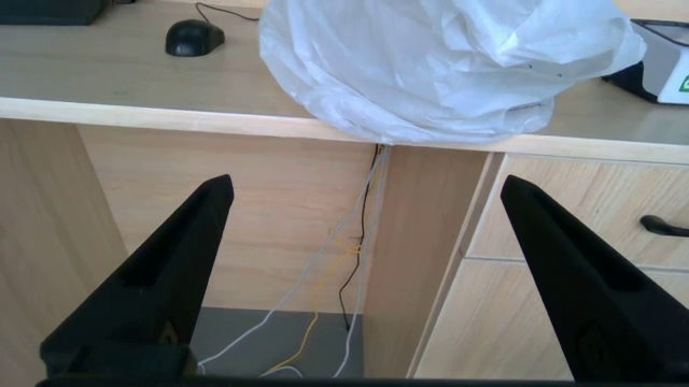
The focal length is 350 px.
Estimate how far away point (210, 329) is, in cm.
111.4
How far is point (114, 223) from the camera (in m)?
0.929
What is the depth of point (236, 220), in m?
0.959
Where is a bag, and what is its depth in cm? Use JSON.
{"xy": [493, 73], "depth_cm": 20.9}
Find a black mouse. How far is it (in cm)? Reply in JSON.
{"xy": [195, 38], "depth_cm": 39.6}
